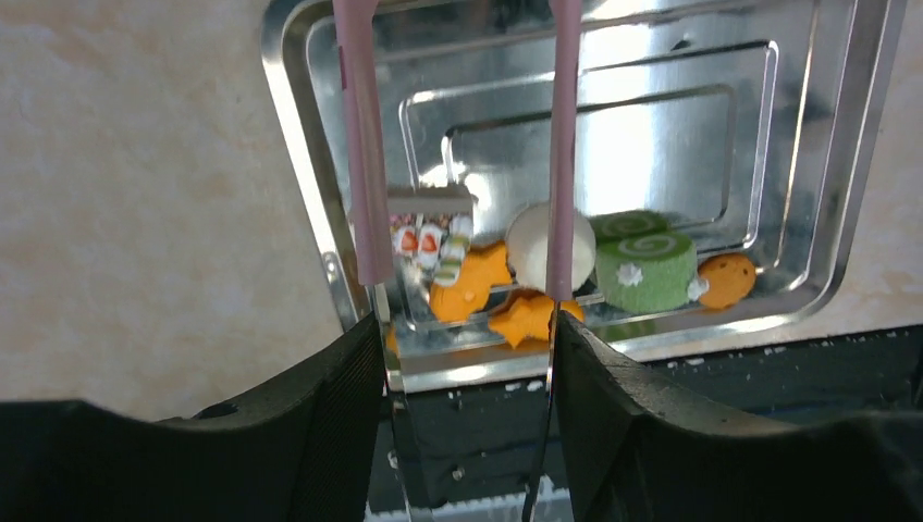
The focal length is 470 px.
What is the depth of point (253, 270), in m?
0.303
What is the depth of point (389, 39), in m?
0.253
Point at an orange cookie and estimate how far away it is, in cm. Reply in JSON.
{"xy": [728, 271], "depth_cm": 32.0}
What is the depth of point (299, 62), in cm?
25.2
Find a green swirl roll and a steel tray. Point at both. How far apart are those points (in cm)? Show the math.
Green swirl roll: pixel (645, 265), depth ≈ 27.3 cm
Steel tray: pixel (731, 97), depth ≈ 28.0 cm
Gap in the image plane ≈ 11.5 cm
Depth gap = 28.0 - 27.3 = 0.7 cm
Distance = sqrt(gap in the image plane^2 + depth gap^2) = sqrt(11.5^2 + 0.7^2) = 11.5 cm
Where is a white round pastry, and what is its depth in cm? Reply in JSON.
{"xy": [527, 234], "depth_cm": 28.6}
